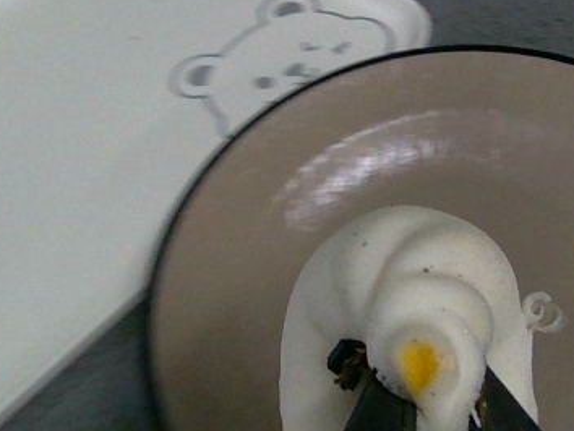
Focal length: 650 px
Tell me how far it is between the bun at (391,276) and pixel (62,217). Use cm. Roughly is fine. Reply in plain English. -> Between the bun at (391,276) and pixel (62,217), the distance is 25 cm.
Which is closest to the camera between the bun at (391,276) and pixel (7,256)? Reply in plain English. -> Between the bun at (391,276) and pixel (7,256), the one that comes first in depth is the bun at (391,276).
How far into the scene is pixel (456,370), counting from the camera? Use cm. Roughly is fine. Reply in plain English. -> Pixel (456,370) sits 8 cm from the camera.
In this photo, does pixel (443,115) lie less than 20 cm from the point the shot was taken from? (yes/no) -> no
